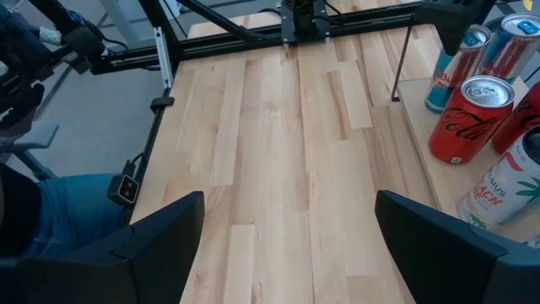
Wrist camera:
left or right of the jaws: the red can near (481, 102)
The red can near (481, 102)? right.

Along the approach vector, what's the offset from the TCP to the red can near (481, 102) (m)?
Approximately 0.221 metres.

